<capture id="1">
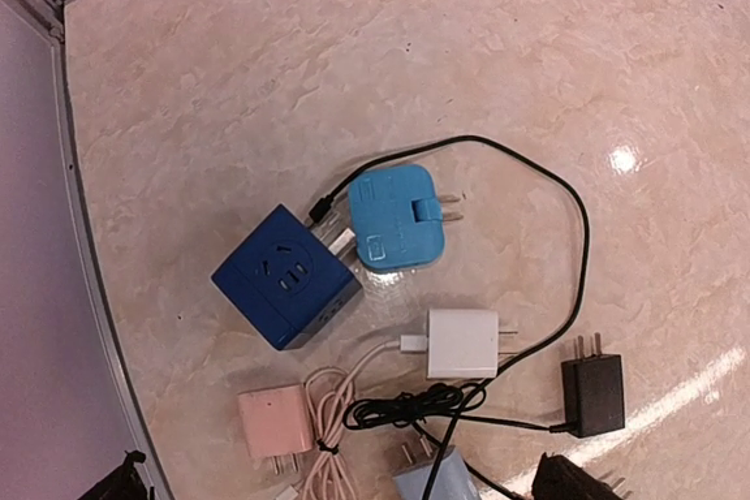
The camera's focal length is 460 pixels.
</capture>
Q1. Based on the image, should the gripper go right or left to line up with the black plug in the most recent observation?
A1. right

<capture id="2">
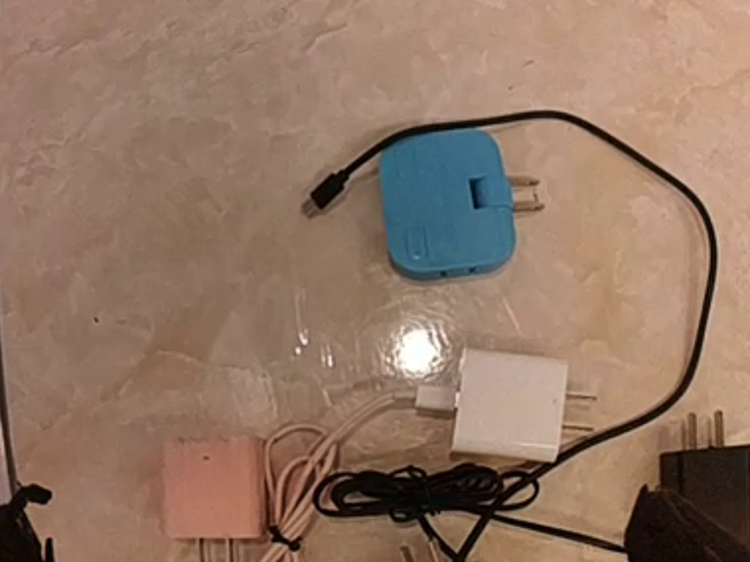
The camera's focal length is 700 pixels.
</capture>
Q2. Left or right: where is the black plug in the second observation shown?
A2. right

